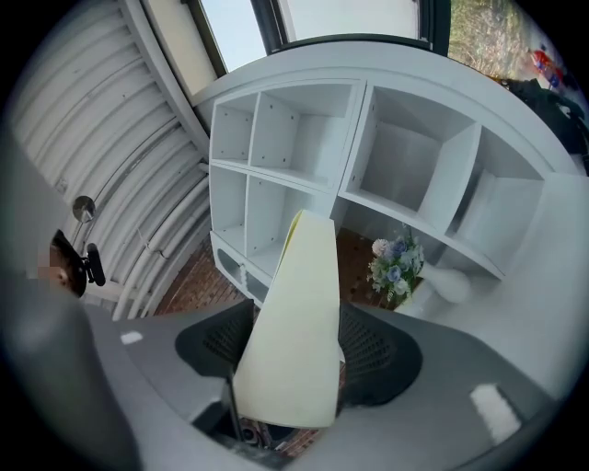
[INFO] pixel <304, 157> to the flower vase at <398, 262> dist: 533 millimeters
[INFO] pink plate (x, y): Not in view
